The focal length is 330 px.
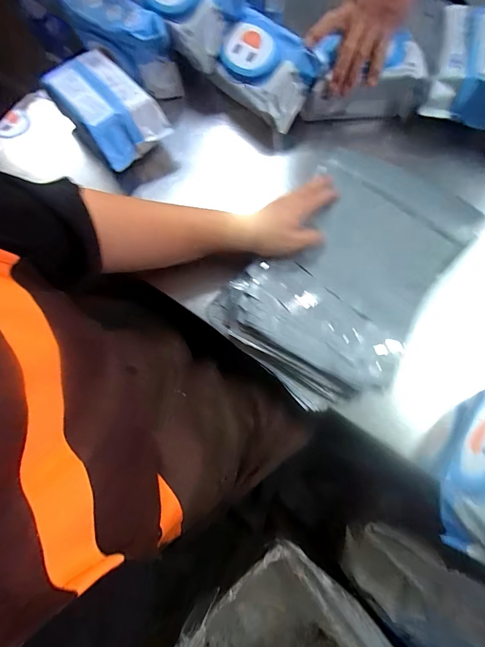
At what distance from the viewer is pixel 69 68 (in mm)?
469

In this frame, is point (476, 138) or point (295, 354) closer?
point (295, 354)

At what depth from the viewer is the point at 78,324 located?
320mm

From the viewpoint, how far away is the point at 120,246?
0.408 meters

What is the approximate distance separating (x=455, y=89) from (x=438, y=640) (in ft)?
3.103

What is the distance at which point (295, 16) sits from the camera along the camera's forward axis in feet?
2.178

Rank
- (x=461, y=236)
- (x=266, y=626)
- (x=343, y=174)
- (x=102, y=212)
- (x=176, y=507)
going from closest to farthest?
(x=176, y=507)
(x=102, y=212)
(x=461, y=236)
(x=343, y=174)
(x=266, y=626)

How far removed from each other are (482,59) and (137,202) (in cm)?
51.2

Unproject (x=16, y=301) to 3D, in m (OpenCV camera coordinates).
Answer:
(-0.168, -0.016, 0.247)

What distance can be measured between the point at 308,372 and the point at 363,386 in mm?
63

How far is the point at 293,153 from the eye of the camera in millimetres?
527

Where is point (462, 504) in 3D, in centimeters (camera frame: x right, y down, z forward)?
(21.7, 17.8, 32.9)

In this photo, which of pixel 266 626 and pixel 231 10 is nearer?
pixel 231 10

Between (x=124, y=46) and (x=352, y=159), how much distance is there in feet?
1.198

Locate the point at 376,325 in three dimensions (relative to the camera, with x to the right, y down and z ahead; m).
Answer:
(0.166, 0.002, 0.413)

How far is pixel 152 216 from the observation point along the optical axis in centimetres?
40.0

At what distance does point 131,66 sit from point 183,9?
105 mm

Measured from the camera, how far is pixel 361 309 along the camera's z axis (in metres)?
0.423

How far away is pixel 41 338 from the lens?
246 millimetres

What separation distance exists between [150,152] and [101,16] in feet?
0.629

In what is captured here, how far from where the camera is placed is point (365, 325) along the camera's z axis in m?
0.414

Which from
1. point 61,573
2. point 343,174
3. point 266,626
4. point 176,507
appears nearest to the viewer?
point 61,573

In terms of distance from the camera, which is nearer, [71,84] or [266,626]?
[71,84]
